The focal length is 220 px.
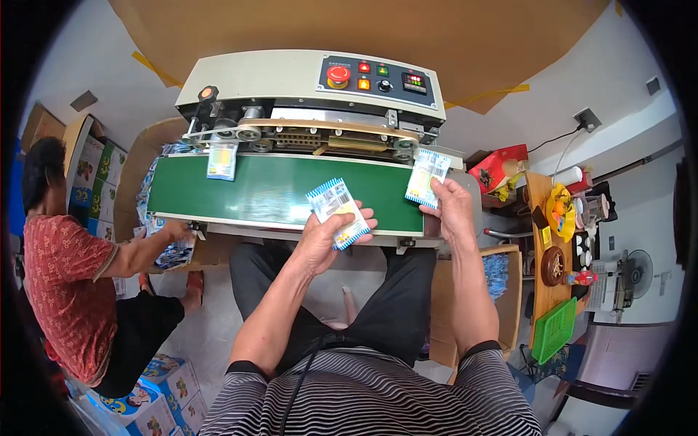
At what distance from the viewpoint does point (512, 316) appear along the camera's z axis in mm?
601

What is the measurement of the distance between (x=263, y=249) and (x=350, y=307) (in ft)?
1.46

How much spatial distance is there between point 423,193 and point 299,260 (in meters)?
0.26

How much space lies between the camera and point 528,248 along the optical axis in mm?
1183

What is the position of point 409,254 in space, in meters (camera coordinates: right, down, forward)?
(0.168, 0.116, 0.618)

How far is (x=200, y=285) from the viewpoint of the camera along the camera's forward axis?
91.4cm

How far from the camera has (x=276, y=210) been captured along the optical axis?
410 millimetres

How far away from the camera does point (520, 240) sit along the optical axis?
1171 millimetres

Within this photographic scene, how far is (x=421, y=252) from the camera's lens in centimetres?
62.1

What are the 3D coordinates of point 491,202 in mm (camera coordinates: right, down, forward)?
(769, -59, 1047)

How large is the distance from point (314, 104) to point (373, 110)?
0.11m

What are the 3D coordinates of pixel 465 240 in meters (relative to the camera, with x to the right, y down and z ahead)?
(0.194, 0.046, 0.342)

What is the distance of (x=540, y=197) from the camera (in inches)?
27.72

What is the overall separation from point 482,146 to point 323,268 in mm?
860

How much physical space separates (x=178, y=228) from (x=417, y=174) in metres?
0.73

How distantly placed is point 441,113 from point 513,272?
0.64m

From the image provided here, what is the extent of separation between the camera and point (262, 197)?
410mm

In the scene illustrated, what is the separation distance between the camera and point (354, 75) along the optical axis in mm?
357

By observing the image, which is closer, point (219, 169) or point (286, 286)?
point (286, 286)
